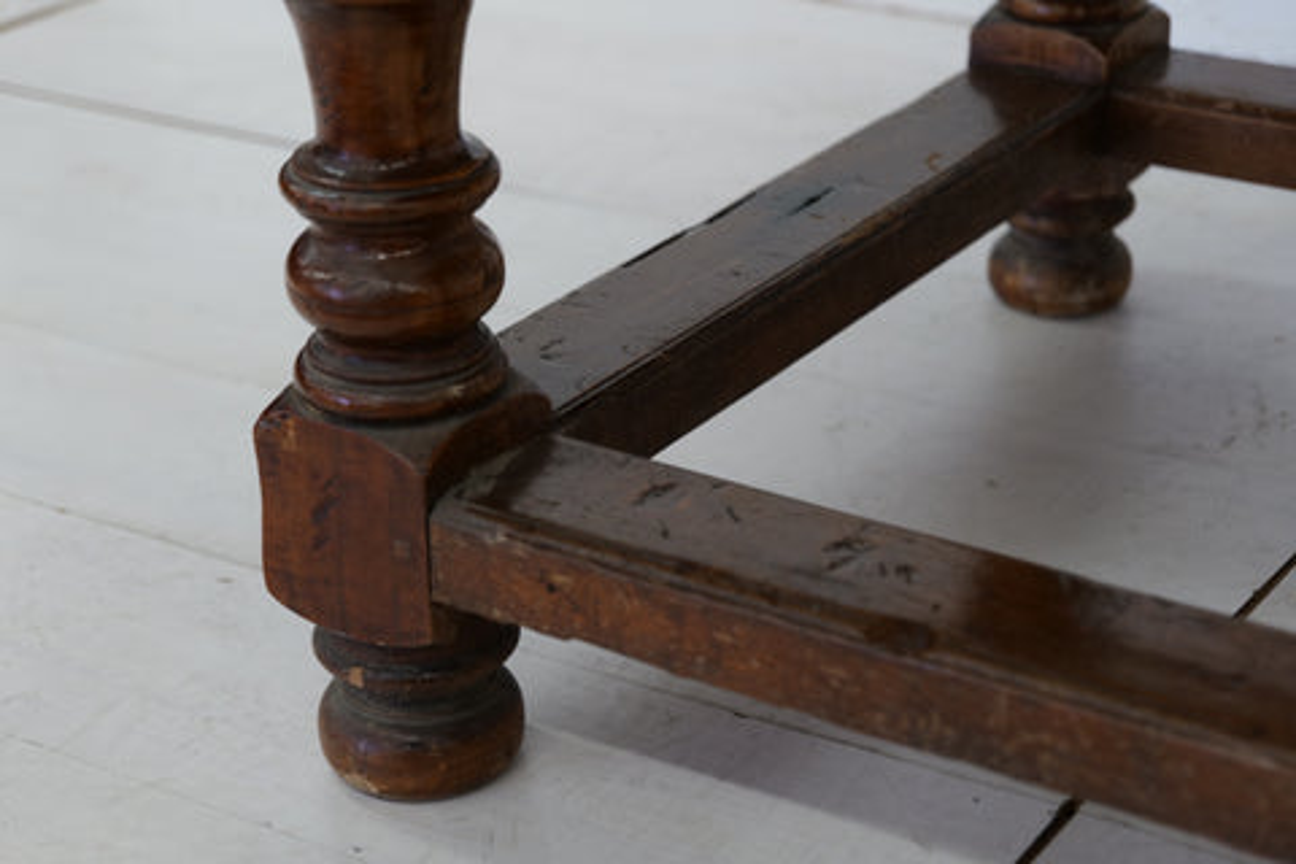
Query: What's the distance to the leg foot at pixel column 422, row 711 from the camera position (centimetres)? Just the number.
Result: 107.0
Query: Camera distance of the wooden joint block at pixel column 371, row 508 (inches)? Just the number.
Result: 40.8
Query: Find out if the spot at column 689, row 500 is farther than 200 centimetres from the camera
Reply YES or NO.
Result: NO
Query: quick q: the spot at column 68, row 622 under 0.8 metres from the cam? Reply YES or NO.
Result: NO
